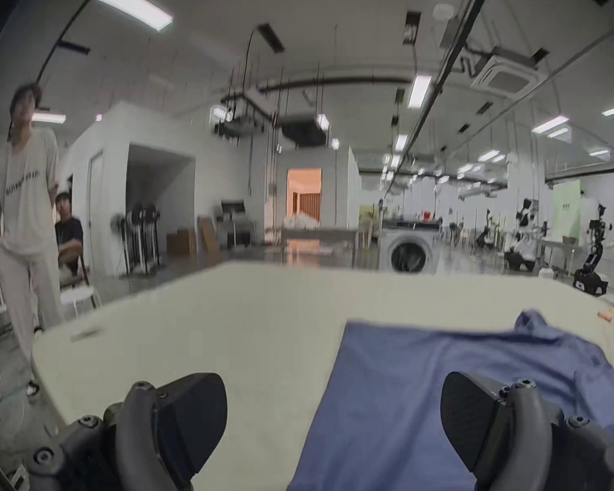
Q: between the spot at (427, 88) and the spot at (230, 243) which is further from camera
A) the spot at (230, 243)
B) the spot at (427, 88)
A: A
Q: Measure the straight-line distance from the spot at (326, 217) to the spot at (247, 316).
A) 6.85 metres
B) 28.72 metres
C) 11.04 metres
D) 17.81 metres
A: A
Q: In this image, is the spot at (273, 218) over 17 metres away from the camera?
A) No
B) Yes
A: A
Q: Quick one: depth of the spot at (247, 316)?
A) 1.21 metres
B) 0.31 metres
C) 0.61 metres
D) 2.41 metres
A: C
Q: What is the depth value of the spot at (519, 191)?
A) 4.83 metres
B) 16.39 metres
C) 8.90 metres
D) 30.19 metres
A: A
Q: What's the straight distance from the spot at (147, 178) over to the spot at (273, 218)?
A) 1.12 metres
B) 8.22 metres
C) 2.18 metres
D) 4.23 metres
A: D
Q: What depth does the camera see the spot at (326, 217) at?
A) 14.63 metres
B) 7.32 metres
A: B
